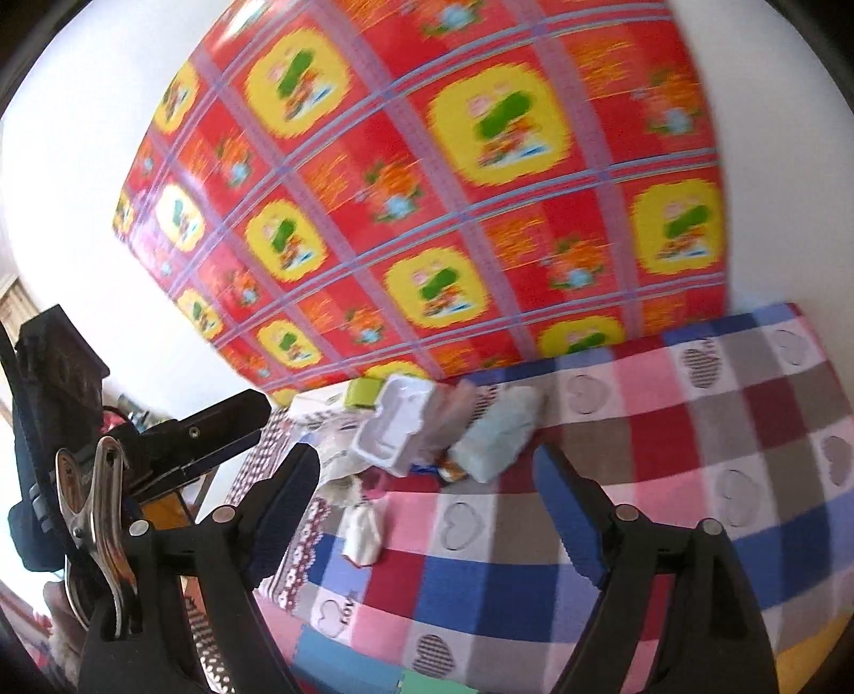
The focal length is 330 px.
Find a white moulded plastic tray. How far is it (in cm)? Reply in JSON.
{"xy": [384, 439], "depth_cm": 39.5}
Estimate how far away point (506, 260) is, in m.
0.341
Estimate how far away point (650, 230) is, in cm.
25.9
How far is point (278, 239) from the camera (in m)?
0.378
